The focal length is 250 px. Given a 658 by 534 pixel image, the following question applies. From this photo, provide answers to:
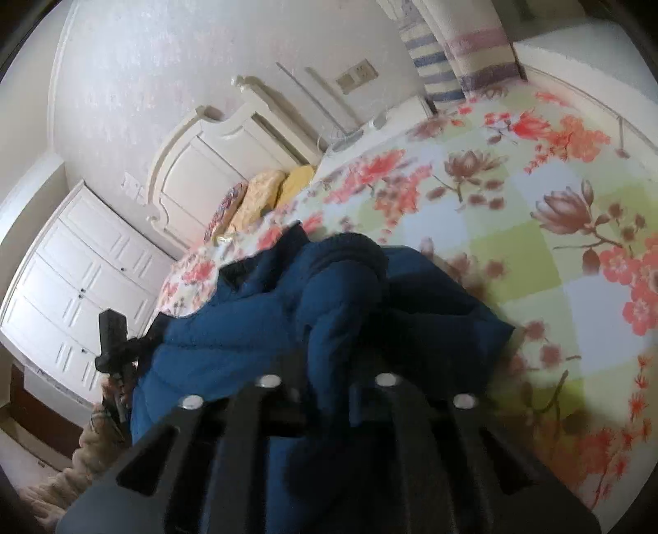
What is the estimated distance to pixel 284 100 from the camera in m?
0.957

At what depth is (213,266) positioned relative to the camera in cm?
64.3

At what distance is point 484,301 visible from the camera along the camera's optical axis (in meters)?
0.142

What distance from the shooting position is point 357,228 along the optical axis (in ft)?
0.944

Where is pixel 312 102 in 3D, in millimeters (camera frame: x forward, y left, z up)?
(952, 69, 749)

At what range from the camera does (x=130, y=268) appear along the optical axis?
191.3 centimetres

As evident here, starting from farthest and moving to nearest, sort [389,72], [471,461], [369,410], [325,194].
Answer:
1. [389,72]
2. [325,194]
3. [369,410]
4. [471,461]

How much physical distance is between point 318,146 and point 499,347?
3.975 ft

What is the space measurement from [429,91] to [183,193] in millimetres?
1567

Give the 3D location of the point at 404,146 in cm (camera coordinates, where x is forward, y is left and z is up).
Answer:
(33.3, -11.2, 18.5)

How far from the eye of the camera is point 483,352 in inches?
4.24

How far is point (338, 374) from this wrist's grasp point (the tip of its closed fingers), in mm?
38

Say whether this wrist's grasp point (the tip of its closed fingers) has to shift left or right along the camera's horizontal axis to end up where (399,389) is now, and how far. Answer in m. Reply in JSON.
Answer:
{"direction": "right", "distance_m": 0.022}

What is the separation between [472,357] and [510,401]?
37 millimetres

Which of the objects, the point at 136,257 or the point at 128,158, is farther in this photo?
the point at 136,257

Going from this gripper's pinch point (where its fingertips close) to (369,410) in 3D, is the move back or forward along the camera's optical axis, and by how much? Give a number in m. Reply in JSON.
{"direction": "back", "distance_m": 0.060}

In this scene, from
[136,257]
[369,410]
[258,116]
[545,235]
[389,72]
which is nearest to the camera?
[369,410]

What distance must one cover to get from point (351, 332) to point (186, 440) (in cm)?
7.2

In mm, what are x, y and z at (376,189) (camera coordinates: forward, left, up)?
(309, -62, 103)

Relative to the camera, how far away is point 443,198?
0.220 m

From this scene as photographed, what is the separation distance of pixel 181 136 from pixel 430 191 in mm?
1438

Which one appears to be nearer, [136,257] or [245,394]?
[245,394]

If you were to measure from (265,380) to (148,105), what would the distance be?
171.4 centimetres

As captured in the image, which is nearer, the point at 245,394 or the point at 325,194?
the point at 245,394

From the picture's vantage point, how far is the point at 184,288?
0.630 m

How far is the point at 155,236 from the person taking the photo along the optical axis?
2.028 meters

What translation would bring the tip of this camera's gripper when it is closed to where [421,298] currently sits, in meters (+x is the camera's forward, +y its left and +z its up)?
(0.015, -0.054, 0.020)
